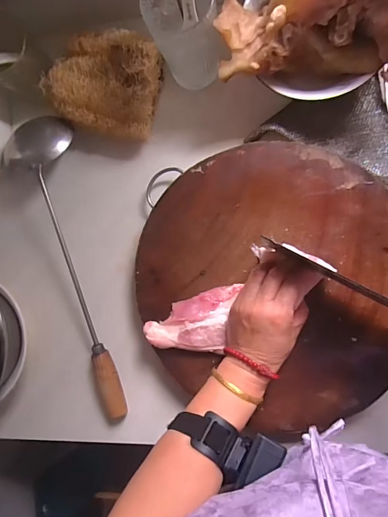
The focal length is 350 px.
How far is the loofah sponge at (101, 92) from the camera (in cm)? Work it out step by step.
Edge pixels: (40, 85), (161, 85)
True size ~ 15.8 cm
Size in the image = 161 - 40 = 121 px
Distance from the camera = focal length * true size / size in the image = 350 * 15.8 / 121 = 45.7 cm
